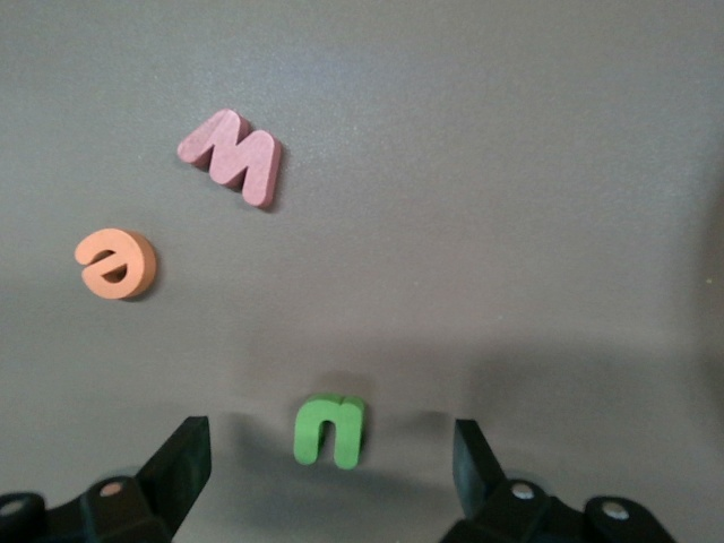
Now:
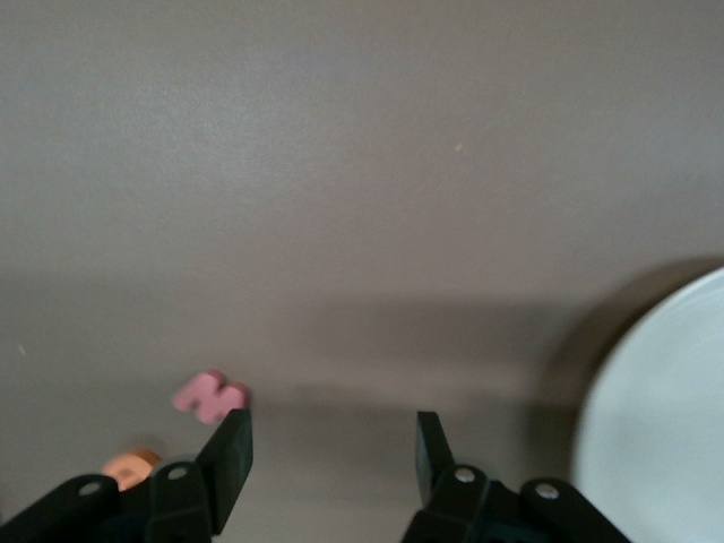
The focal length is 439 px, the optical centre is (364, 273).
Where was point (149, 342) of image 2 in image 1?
[156, 75]
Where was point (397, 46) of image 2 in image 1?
out of view
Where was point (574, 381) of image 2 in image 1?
out of view
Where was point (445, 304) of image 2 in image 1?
[586, 30]
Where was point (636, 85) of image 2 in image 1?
out of view
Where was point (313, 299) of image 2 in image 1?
[390, 17]
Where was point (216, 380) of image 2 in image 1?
[241, 123]
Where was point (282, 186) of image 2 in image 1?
out of view
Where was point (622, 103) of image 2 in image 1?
out of view
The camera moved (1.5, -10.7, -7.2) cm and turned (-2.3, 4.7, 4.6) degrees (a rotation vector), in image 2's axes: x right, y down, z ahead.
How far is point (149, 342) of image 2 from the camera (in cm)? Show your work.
In image 1: (156, 75)
Lens distortion: small
Without the rotation = (156, 75) rotated by (2.3, -4.7, -4.6) degrees = (88, 64)
Shift in y = 64 - 342 = -278 px
Pixels from centre = 64 - 273 = -209 px
Depth = (focal length * move down - pixels from centre * move ahead) / shift = (439 * (-10.7) - (-209) * (-7.2)) / (-278) = (-4697.3 - 1504.8) / (-278) = -6202.1 / (-278) = 22.3 cm
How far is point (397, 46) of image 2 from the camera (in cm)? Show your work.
In image 1: out of view, so can't triangulate
Estimated depth: about 20.5 cm
